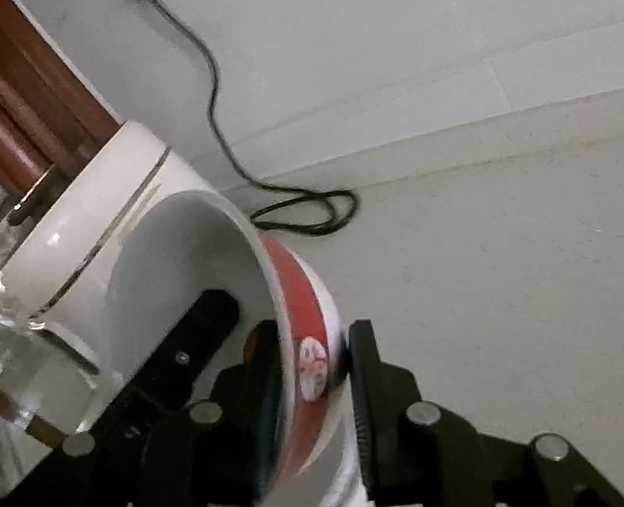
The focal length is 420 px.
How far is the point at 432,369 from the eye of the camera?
0.267 m

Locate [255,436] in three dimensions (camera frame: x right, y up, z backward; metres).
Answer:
(-0.011, -0.036, -0.078)

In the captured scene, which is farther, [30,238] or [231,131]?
[231,131]

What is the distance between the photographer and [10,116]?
0.543 meters

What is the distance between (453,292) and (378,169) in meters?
0.187

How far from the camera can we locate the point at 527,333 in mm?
239

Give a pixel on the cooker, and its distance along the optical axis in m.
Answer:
[89, 244], 0.361 m

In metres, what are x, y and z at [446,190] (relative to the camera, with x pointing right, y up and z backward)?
(0.125, 0.057, -0.378)

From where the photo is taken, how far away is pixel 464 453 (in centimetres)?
6.7

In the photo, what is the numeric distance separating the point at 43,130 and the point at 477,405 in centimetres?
70.1

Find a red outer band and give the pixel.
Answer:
[304, 340]

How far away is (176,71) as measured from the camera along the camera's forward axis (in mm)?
459

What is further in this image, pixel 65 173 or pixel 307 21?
pixel 65 173

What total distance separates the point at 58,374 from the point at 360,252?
60.6 cm

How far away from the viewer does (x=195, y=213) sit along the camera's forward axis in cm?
15.5

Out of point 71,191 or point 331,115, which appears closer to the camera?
point 71,191

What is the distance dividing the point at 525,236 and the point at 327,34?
0.785 feet

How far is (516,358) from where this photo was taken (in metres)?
0.233

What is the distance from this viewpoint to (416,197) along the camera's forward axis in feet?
1.311

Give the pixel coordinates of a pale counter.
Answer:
(586, 311)
